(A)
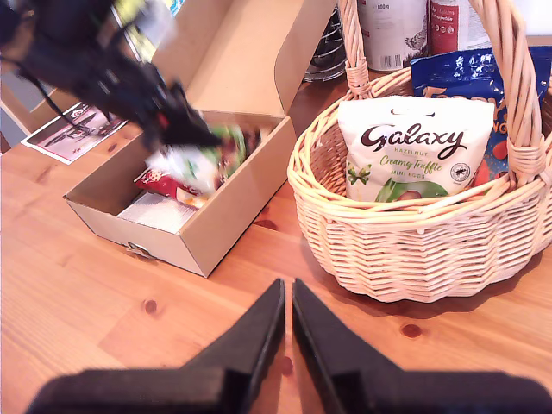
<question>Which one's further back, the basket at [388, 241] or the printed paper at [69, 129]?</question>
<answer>the printed paper</answer>
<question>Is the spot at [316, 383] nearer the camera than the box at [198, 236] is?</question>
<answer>yes</answer>
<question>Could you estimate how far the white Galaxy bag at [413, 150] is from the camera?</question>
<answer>roughly 12.0in</answer>
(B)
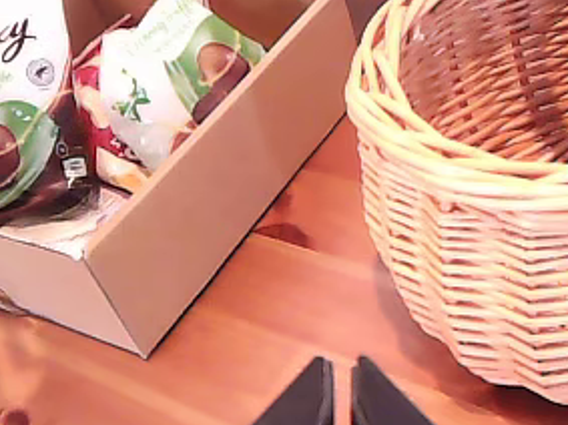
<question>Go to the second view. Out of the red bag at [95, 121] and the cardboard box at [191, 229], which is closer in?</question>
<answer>the cardboard box</answer>
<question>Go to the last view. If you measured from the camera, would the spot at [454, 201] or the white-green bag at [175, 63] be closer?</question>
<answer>the spot at [454, 201]</answer>
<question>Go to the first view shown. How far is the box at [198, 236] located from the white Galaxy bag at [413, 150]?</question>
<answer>roughly 8.2in</answer>
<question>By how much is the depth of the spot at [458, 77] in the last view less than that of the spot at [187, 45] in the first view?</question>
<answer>8.1in</answer>
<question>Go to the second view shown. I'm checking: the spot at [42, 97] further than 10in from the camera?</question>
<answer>yes</answer>
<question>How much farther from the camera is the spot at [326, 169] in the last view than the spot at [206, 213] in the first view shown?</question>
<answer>3.3in</answer>
